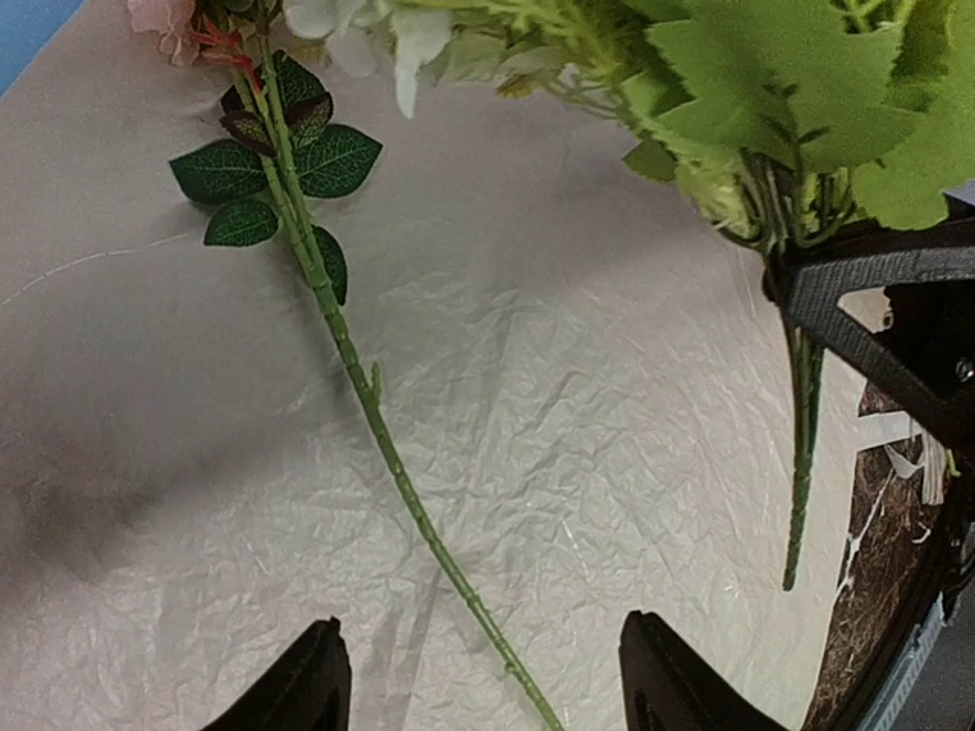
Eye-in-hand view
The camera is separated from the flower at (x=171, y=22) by 158 millimetres.
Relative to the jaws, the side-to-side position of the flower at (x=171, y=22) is 129 millimetres to the left.
